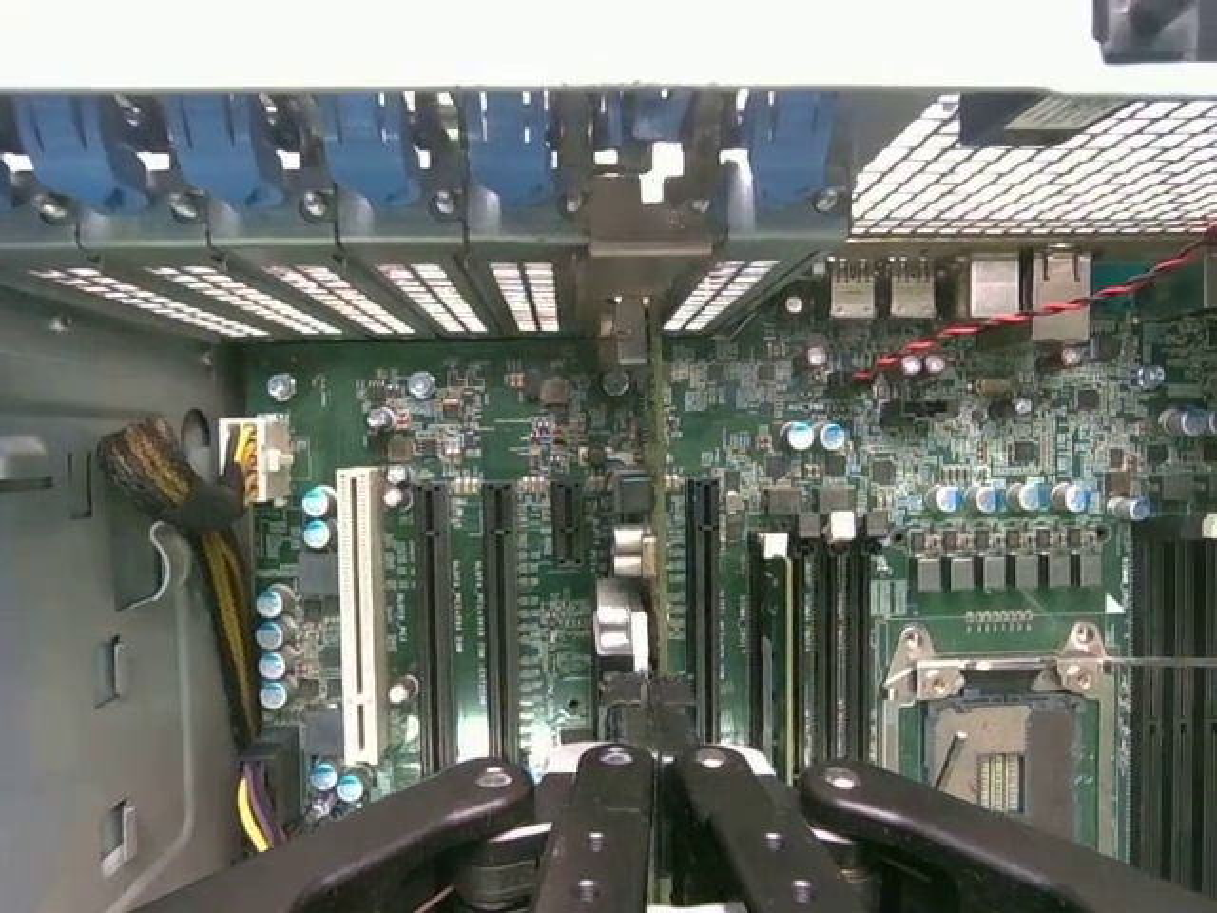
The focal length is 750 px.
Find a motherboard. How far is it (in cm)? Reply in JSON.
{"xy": [877, 565], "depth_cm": 23.3}
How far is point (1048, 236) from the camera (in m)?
0.20
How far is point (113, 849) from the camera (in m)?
0.17
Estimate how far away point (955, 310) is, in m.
0.21
